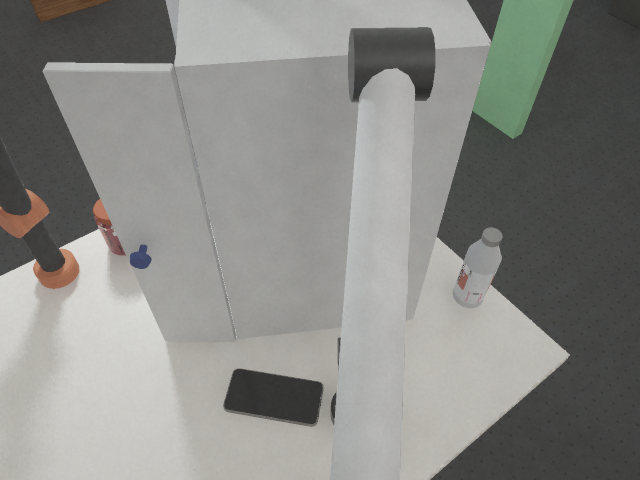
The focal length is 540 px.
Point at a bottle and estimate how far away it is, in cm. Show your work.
Location: (478, 269)
Edge pixels: (464, 262), (495, 273)
Size in the image = sqrt((495 - 464)**2 + (273 - 262)**2) = 33 px
Actual size ~ 5.3 cm
Depth = focal length * actual size / size in the image = 540 * 5.3 / 33 = 86.7 cm
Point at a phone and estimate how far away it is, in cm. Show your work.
Location: (274, 397)
Edge pixels: (228, 389), (320, 405)
Size in the image = sqrt((320 - 228)**2 + (405 - 389)**2) = 93 px
Actual size ~ 14.9 cm
Depth = focal length * actual size / size in the image = 540 * 14.9 / 93 = 86.5 cm
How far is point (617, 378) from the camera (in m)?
1.645
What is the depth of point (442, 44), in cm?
53.8
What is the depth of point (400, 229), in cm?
37.2
